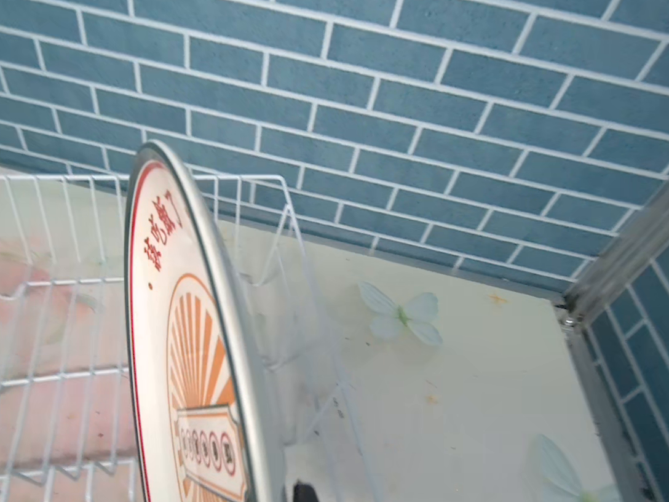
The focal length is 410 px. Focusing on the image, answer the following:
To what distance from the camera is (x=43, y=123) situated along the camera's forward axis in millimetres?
533

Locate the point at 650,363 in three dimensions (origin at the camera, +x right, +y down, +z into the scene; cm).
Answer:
(36.4, 12.5, 54.2)

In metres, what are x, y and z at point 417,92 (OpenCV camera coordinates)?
(0.088, -0.164, 0.490)

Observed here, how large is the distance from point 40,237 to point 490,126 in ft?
1.82

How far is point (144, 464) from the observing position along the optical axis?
0.679ft

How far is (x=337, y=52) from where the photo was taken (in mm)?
466

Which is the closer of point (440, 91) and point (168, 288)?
point (168, 288)

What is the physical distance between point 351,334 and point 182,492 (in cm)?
33.2

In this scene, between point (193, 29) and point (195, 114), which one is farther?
point (195, 114)

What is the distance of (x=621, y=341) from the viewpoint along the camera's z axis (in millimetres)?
589

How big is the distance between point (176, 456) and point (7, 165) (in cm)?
61.4

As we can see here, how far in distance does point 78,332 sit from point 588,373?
61.7cm

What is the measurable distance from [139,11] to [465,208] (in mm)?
452

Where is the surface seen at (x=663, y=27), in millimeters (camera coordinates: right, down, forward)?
(302, -195, 448)

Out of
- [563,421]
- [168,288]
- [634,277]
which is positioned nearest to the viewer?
[168,288]

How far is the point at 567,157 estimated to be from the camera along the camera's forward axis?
1.739 feet

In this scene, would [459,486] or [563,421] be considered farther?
[563,421]

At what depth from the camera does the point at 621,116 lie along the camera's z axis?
1.637 feet

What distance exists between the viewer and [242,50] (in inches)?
18.39

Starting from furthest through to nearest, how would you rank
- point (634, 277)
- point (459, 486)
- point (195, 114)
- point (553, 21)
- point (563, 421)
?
1. point (634, 277)
2. point (195, 114)
3. point (563, 421)
4. point (553, 21)
5. point (459, 486)

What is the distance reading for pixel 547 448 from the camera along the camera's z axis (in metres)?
0.45

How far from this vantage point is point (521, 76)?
1.562 ft

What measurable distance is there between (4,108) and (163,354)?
558mm
